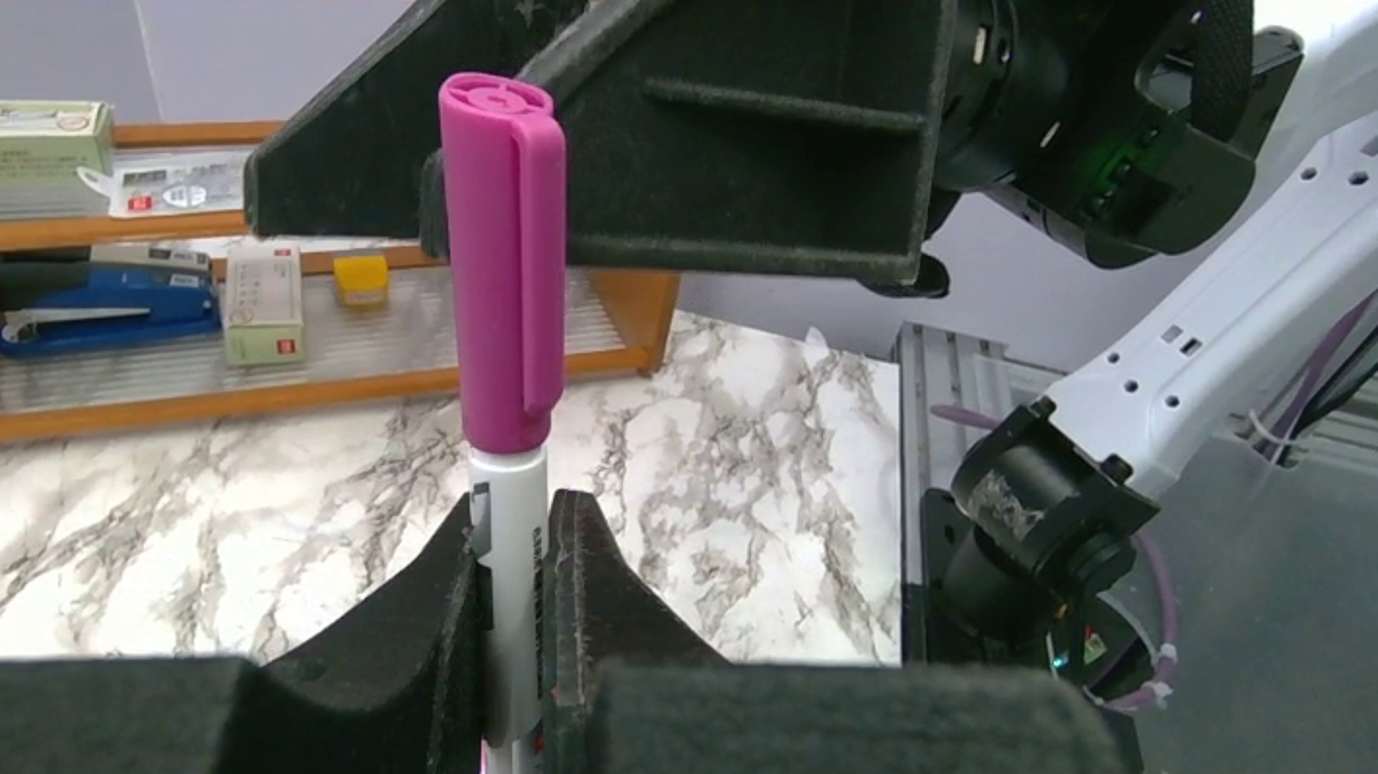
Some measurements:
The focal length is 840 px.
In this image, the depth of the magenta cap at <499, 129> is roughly 8cm.
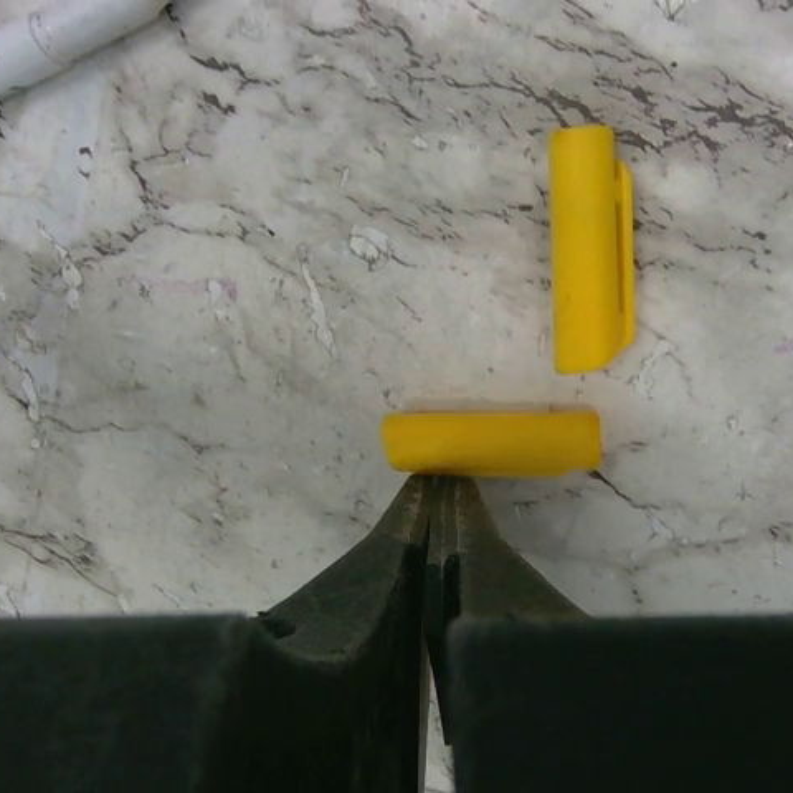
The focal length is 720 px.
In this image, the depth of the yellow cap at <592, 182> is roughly 12cm.
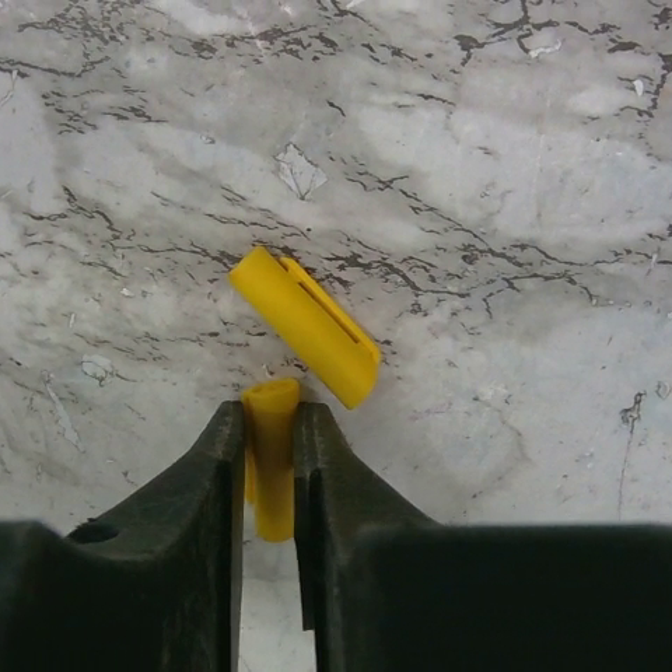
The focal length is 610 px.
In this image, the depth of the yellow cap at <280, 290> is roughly 14cm.
